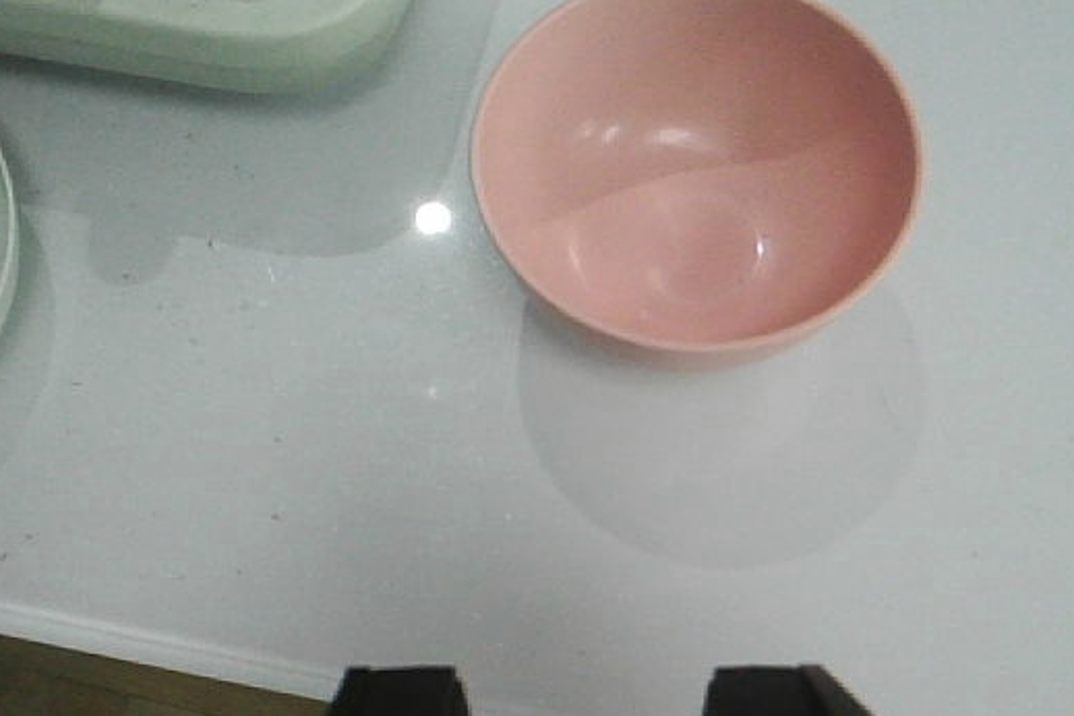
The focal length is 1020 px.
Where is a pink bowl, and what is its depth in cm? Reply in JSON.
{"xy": [696, 164], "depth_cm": 36.2}
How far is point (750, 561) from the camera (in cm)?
32.7
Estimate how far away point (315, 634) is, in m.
0.32
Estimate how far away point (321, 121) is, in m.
0.38
